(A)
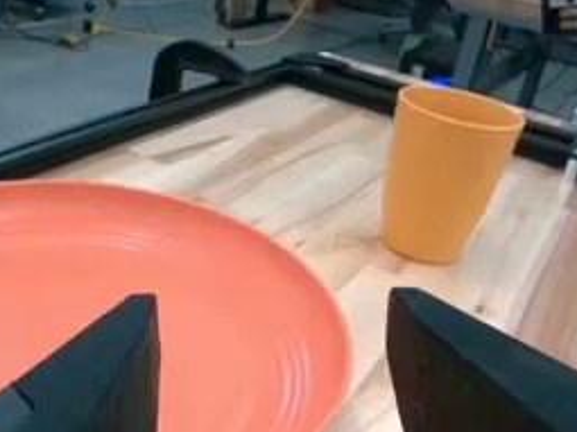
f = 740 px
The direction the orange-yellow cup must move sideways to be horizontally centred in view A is left.
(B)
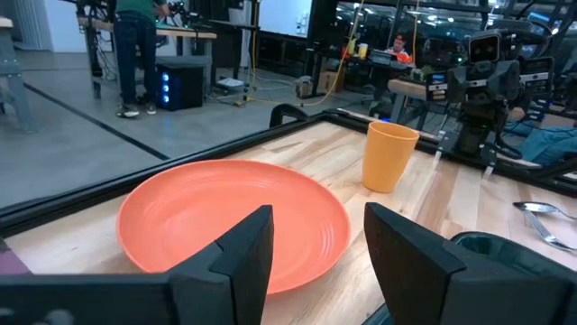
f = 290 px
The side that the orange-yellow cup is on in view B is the right.
